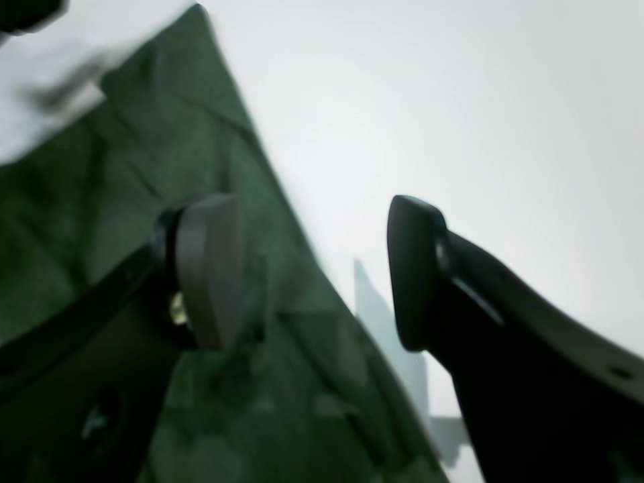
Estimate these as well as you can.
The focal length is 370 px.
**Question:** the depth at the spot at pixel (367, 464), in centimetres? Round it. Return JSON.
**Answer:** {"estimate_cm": 18}

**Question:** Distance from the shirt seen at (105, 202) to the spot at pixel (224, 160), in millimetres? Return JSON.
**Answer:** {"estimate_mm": 91}

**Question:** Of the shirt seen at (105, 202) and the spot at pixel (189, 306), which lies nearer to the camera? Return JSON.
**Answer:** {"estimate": "spot at pixel (189, 306)"}

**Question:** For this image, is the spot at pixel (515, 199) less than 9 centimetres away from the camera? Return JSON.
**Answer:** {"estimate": false}

